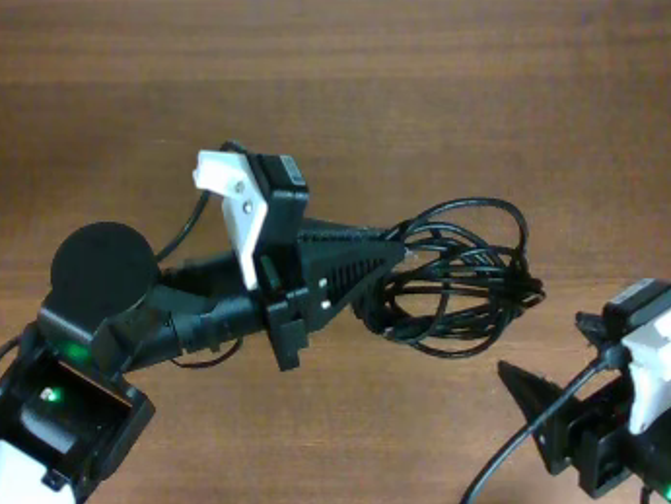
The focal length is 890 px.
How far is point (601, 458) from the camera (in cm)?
53.8
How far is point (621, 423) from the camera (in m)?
0.529
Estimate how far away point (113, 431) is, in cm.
52.3
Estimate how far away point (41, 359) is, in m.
0.544
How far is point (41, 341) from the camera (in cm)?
54.7
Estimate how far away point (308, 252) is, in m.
0.543
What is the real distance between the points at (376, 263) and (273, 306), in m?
0.094
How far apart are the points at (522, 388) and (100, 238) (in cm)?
30.9
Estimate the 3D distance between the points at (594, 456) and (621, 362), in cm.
10.7
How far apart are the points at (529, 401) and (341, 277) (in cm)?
15.4
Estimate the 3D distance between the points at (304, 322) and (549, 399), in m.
0.160
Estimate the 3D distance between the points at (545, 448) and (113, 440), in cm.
27.9
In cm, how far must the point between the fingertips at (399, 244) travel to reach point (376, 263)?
2.1
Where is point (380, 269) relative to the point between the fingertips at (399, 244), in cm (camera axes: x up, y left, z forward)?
-1.7, 1.3, 0.0
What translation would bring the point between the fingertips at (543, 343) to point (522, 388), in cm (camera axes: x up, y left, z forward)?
-2.9, 2.1, -2.1
